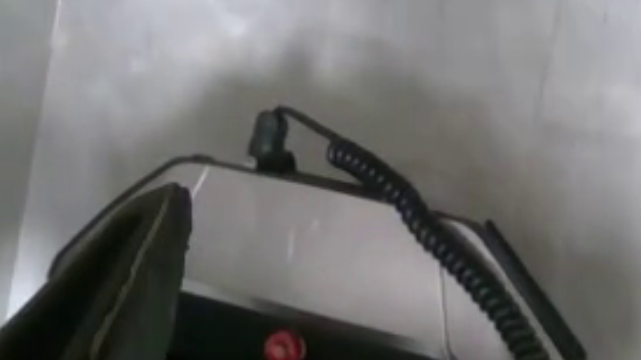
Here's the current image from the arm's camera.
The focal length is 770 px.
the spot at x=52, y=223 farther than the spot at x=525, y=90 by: 7.3 inches
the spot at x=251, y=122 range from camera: 33.3 inches
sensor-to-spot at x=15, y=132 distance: 35.8 inches
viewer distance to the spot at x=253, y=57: 34.0 inches
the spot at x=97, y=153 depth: 36.4 inches
